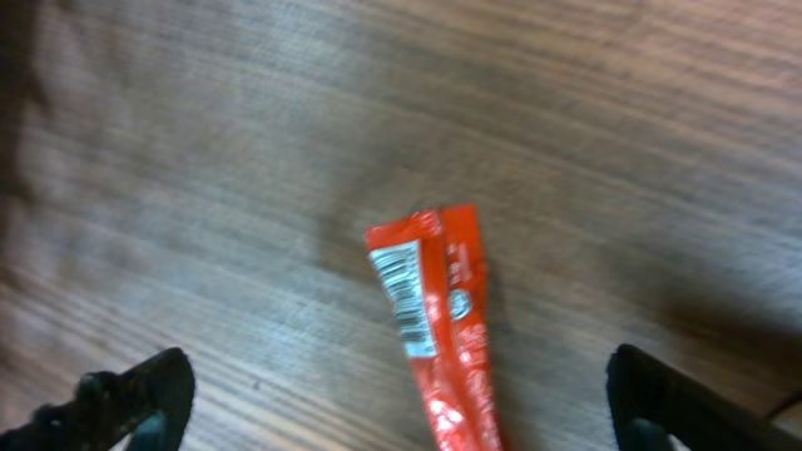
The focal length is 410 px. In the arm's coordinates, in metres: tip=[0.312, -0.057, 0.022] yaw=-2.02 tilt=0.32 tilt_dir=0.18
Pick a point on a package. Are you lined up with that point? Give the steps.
Package: at (427, 258)
Going straight down, the gripper lands at: (410, 335)
Gap right in the picture ~ 0.003 m
Gap up in the picture ~ 0.021 m
Picture right, in the arm's axes = (cos(yaw), sin(yaw)) = (cos(-2.02), sin(-2.02)) = (-0.434, -0.901)
Picture up, in the arm's axes = (-sin(yaw), cos(yaw)) = (0.901, -0.434)
Move = gap right * picture right + gap up * picture up = 0.003 * (-0.434, -0.901) + 0.021 * (0.901, -0.434) = (0.018, -0.012) m
Goal = tip + move = (0.312, -0.057) + (0.018, -0.012) = (0.330, -0.069) m
Length of the move = sqrt(0.018**2 + (-0.012)**2) = 0.022 m
Lined up (within 0.02 m)? 0.022 >= 0.02, so no
